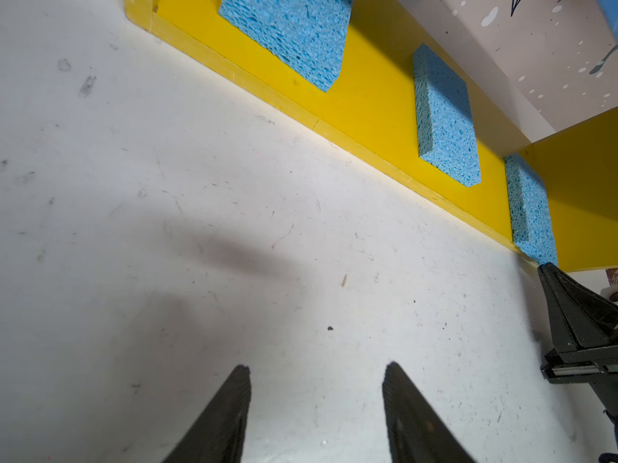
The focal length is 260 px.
Please report the up or down distance, in the wrist camera image, between the gripper's pointing line and the blue sponge @ (447, 140). 4.7 cm up.
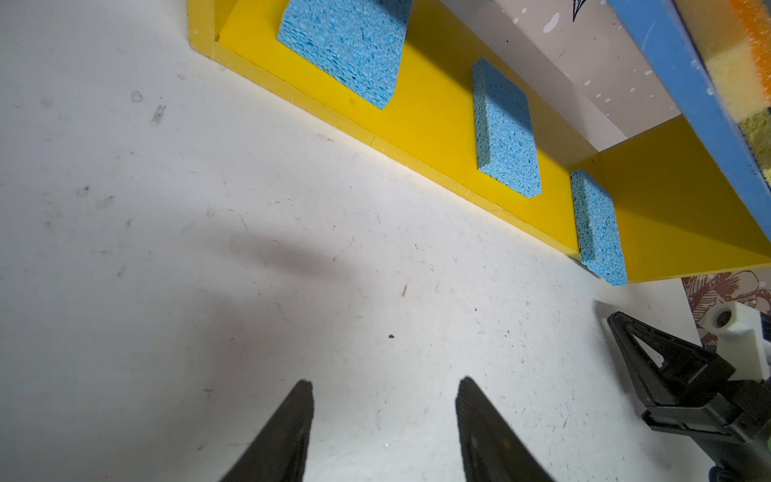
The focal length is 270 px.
Please report the up or down distance, in the wrist camera image, between the gripper's pointing line and the blue sponge @ (346, 35). 11.6 cm up.
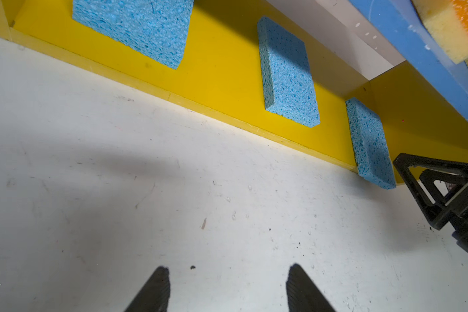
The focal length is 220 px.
Please report the up or down distance, in the wrist camera image, between the gripper's pointing line and the blue sponge @ (132, 1). 10.3 cm up.
